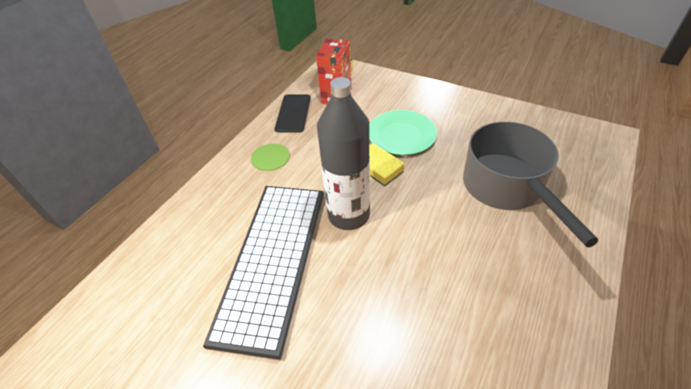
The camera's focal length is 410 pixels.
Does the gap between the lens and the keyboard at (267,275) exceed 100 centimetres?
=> no
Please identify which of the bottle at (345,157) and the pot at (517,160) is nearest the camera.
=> the bottle
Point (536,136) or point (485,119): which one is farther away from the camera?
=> point (485,119)
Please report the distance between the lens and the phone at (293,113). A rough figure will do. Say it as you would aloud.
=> one hundred seven centimetres
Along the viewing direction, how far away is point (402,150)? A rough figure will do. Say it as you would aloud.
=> ninety-six centimetres
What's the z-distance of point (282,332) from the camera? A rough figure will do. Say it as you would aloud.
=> sixty-eight centimetres
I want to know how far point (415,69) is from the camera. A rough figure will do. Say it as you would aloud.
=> two hundred seventy-one centimetres
